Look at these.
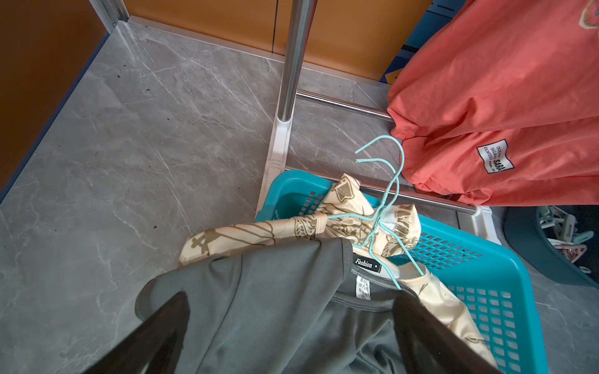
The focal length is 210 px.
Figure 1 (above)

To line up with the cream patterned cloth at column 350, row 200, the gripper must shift right.
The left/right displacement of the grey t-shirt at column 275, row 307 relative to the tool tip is 17 millimeters to the left.
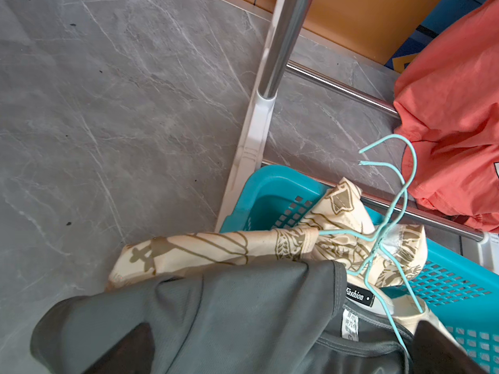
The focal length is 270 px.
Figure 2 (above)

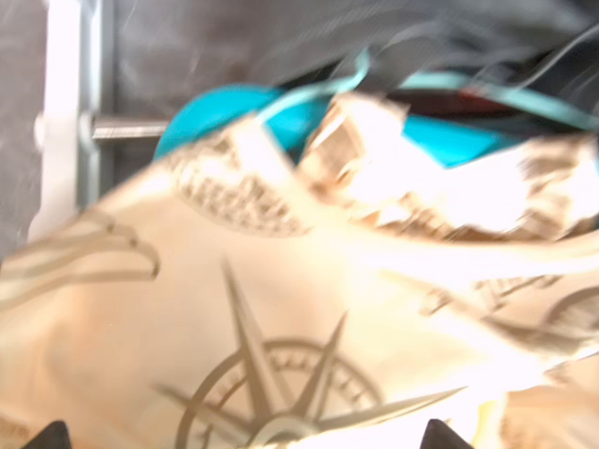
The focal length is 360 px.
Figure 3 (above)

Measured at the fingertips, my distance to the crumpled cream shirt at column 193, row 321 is 40 millimeters.
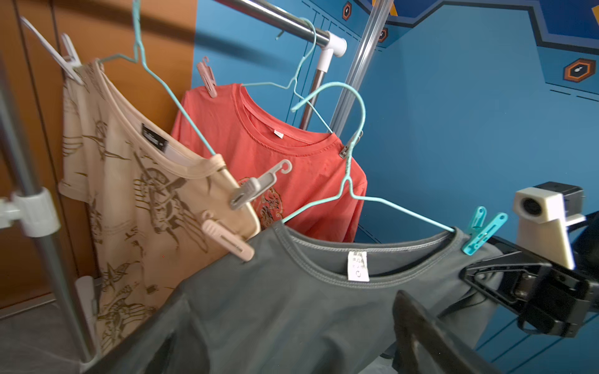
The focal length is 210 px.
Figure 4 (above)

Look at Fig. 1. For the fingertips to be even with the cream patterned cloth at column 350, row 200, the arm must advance 150 millimeters.
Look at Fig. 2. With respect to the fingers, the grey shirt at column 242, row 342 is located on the left.
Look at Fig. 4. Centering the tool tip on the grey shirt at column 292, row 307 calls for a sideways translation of 1 millimeter to the left.
